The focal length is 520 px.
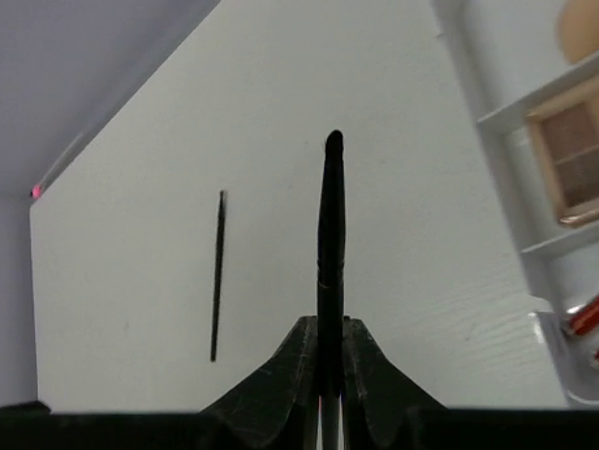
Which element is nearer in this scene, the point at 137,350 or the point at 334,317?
the point at 334,317

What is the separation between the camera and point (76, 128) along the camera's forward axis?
0.786 metres

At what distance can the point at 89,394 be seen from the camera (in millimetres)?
661

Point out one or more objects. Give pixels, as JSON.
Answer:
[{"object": "thin black brush", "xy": [334, 219]}]

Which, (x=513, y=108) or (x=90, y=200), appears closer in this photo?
(x=513, y=108)

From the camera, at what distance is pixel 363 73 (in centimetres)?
40.2

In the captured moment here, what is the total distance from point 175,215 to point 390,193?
28.2cm

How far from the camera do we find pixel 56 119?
2.497 feet

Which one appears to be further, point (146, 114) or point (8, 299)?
point (8, 299)

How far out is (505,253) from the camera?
300 mm

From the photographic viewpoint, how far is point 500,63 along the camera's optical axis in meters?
0.317

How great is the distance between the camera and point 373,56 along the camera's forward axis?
1.304 ft

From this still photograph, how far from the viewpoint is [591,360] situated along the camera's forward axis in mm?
250

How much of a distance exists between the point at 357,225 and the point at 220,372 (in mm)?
201

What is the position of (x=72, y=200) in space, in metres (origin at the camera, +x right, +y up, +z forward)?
(-0.333, 0.035, 0.776)

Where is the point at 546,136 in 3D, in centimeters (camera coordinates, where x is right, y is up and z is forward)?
(13.2, 4.8, 27.0)

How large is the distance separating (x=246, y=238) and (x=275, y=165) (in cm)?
7.2
